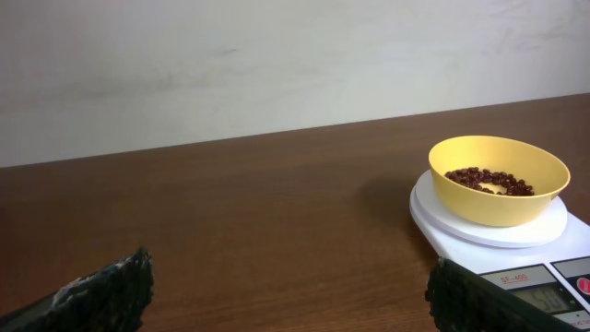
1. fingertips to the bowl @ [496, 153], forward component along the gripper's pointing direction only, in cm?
24.5 centimeters.
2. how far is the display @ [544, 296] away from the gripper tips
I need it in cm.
26.2 centimeters.
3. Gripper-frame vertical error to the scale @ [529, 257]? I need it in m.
Down 0.121 meters.
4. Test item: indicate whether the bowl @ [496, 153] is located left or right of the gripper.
Right.
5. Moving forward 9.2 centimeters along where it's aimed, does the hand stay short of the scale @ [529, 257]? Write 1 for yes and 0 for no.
1
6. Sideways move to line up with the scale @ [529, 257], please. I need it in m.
Right 0.213 meters.
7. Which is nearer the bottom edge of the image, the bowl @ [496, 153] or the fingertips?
The fingertips.
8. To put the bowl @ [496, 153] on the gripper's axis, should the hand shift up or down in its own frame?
Down.
